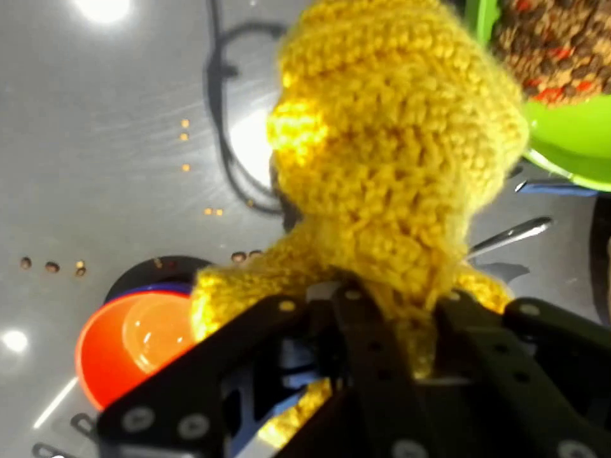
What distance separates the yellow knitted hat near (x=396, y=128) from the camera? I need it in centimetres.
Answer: 13.5 centimetres.
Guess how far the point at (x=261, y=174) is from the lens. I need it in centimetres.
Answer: 36.4 centimetres.
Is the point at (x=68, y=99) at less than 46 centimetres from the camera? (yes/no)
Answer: Yes.
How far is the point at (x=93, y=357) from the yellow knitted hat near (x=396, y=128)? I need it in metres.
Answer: 0.338 metres.
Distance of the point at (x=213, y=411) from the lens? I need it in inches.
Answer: 3.4 inches.
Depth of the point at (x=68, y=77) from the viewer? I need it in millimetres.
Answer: 342 millimetres.
